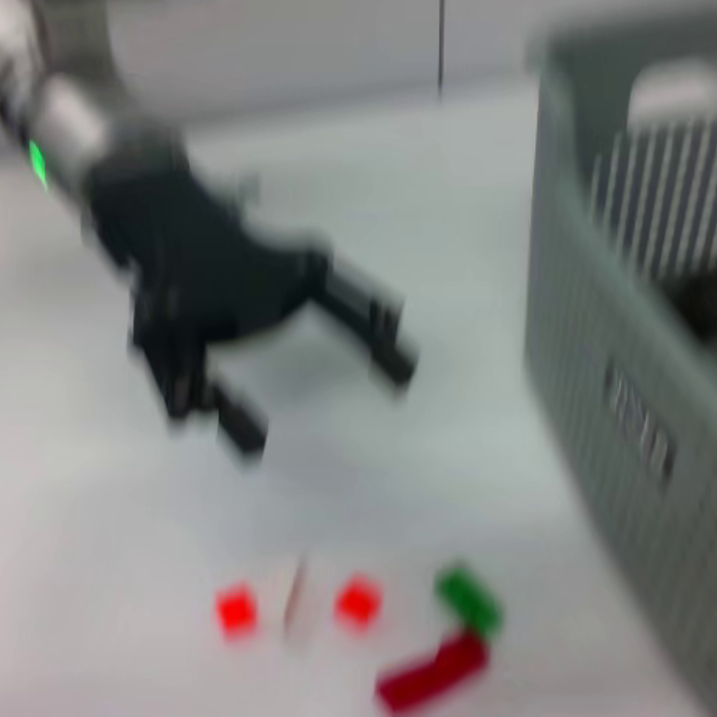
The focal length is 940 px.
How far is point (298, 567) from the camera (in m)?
0.415
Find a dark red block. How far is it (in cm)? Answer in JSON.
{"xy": [410, 686], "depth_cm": 37.3}
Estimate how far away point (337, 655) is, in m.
0.385
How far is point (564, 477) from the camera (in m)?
0.443
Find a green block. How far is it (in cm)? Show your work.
Pixel: (461, 592)
Edges: (441, 570), (499, 631)
Size in the image = √((499 − 441)² + (631 − 570)²) = 84 px
Actual size ≈ 3.6 cm
Distance = focal length × actual size ÷ size in the image = 940 × 3.6 ÷ 84 = 40.3 cm
